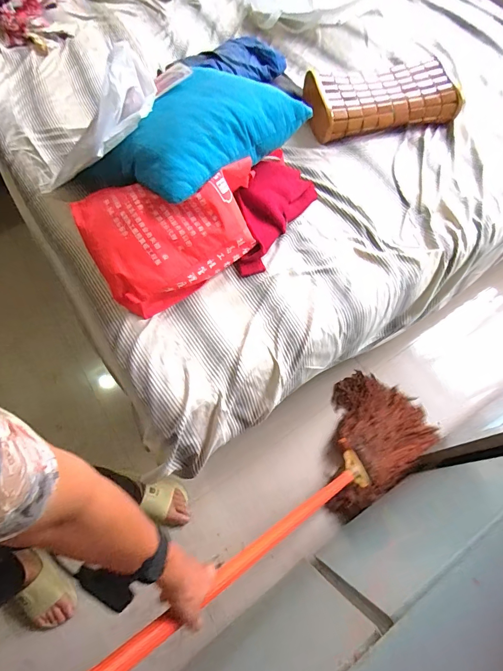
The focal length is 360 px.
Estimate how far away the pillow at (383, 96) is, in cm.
98.5
